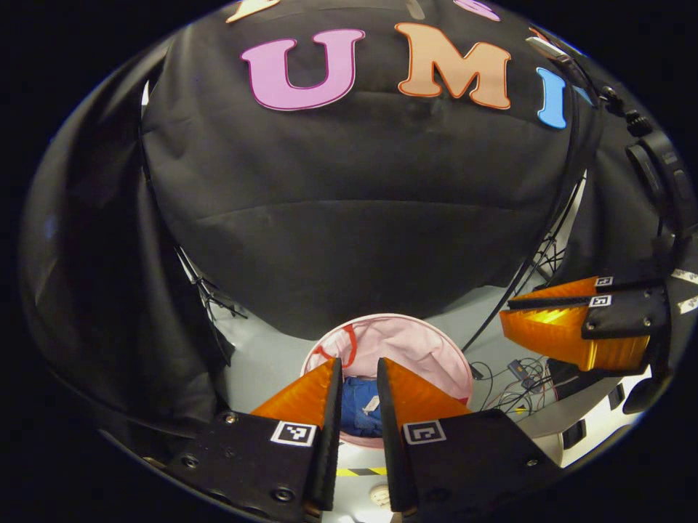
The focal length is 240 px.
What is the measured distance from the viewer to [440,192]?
0.558 metres

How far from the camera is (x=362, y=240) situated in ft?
2.151

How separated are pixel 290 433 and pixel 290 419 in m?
0.018

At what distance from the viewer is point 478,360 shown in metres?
0.837

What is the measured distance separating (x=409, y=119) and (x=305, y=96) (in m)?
0.250

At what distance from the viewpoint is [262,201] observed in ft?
1.853

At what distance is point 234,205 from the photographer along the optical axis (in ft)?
1.852

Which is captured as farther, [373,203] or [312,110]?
[373,203]

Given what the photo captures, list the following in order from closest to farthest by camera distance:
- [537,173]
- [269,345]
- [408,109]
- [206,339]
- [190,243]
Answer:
[408,109], [537,173], [190,243], [206,339], [269,345]

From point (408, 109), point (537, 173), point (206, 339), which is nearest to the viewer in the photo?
point (408, 109)

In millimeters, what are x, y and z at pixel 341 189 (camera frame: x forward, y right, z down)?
(558, -20, -204)

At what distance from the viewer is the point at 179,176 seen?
0.485m

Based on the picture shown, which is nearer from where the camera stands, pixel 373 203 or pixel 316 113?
pixel 316 113

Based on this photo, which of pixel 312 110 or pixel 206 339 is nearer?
pixel 312 110

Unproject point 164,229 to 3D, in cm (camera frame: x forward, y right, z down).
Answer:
(56.2, -58.8, -11.8)

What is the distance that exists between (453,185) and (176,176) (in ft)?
2.531

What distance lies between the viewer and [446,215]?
1.986 feet

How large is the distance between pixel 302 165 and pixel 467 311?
0.963 metres

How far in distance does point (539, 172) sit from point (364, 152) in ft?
1.775

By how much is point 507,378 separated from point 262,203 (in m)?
1.240

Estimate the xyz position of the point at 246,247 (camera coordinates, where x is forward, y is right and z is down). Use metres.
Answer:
(0.653, -0.311, -0.049)

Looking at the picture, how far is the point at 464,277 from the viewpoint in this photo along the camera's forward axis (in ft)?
2.550

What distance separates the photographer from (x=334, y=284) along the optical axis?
0.765 metres
